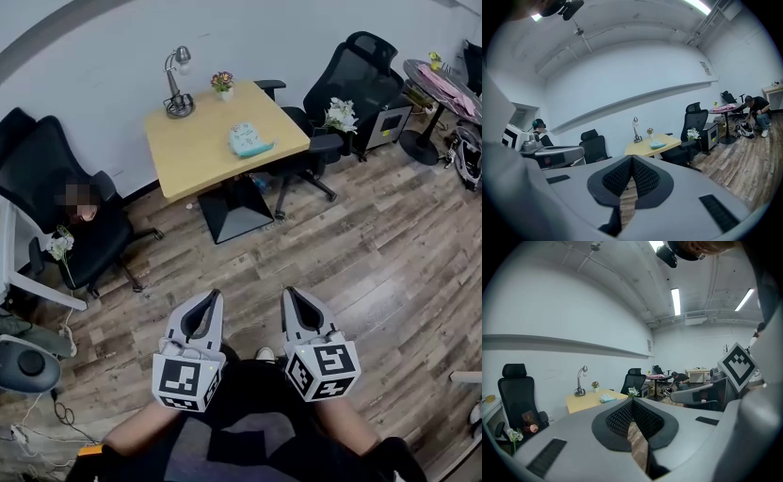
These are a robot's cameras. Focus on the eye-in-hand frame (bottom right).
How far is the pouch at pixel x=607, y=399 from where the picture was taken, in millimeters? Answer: ~607 mm.
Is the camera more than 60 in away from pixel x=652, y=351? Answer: Yes.
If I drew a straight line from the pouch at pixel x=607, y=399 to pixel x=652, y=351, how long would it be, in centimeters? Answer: ~319.4 cm.
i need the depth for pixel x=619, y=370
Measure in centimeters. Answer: ~179.9 cm.
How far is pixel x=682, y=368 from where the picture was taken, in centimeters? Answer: ~291.4 cm.
